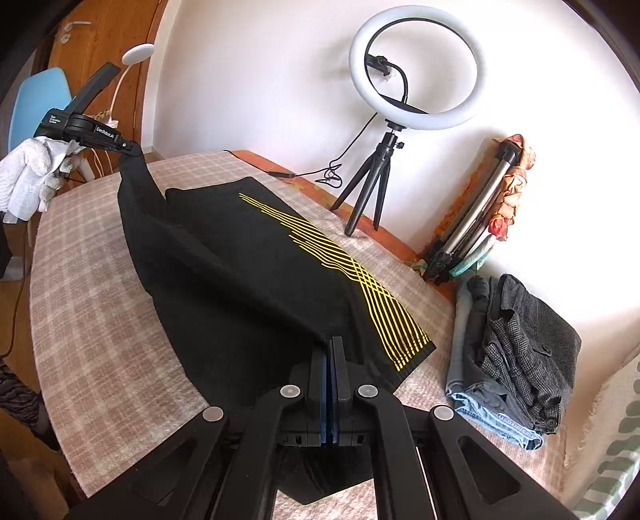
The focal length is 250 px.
**Question:** Give me the range from the camera to the point at (479,232). Give it in cm. Number only.
**Answer:** 36.0

**Question:** How far does the point at (251,159) sit from the black pants @ (247,256)? Give it in cm. Number only.
**Answer:** 44.3

**Question:** So how far away from us is the black pants @ (247,256) in this picture? Give it in cm. Number only.
**Answer:** 33.7

**Question:** quick q: the point at (487,435) farther from cam than the point at (147,378)? Write 1 for yes and 0 for no.
**Answer:** 1

